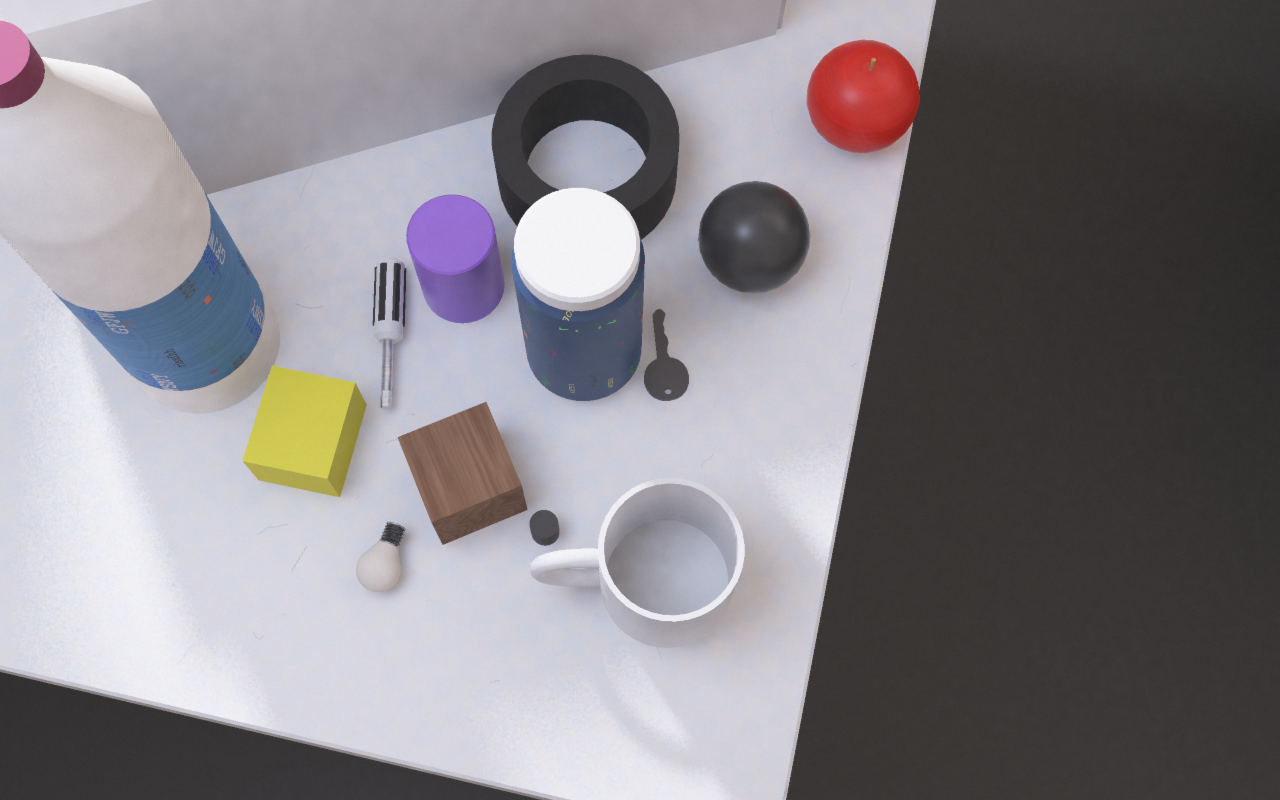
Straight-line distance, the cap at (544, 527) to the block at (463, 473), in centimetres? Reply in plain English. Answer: My estimate is 5.8 cm.
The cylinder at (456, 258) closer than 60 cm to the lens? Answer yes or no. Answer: No
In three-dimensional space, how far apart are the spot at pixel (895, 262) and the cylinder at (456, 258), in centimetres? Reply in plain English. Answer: Just about 92.9 cm.
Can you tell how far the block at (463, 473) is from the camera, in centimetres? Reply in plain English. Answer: It's roughly 78.7 cm from the lens.
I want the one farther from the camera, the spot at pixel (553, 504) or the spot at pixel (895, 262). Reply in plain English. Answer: That's the spot at pixel (895, 262).
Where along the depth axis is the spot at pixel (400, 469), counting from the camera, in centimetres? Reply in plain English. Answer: The depth is 84.1 cm.
